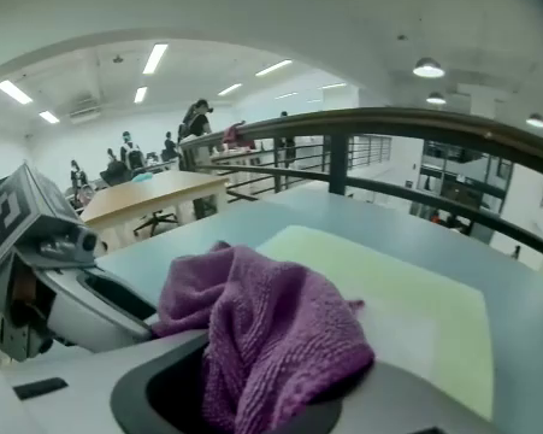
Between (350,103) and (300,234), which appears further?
(350,103)

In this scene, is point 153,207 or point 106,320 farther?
point 153,207

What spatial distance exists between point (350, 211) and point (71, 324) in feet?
1.765

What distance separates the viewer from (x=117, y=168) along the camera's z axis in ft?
5.674

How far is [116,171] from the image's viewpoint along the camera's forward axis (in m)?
1.720

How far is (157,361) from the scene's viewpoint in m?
0.049

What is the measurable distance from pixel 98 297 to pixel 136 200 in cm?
84.4

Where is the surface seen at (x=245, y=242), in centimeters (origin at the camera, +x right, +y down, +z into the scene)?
(-5.0, 4.9, 34.0)

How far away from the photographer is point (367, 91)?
14.110 ft

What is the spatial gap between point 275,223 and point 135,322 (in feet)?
1.155

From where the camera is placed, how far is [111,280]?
0.399ft

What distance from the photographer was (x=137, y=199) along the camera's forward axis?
0.739 m

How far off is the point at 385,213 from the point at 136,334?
54.8cm

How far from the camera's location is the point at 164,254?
300 millimetres

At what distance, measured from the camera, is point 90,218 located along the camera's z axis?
20.89 inches

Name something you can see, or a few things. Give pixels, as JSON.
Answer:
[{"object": "cloth", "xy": [277, 339]}]

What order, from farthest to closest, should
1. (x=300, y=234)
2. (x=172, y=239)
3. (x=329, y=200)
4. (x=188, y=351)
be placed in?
(x=329, y=200)
(x=172, y=239)
(x=300, y=234)
(x=188, y=351)

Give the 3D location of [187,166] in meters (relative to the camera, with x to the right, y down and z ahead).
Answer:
(-0.857, -0.545, 1.742)
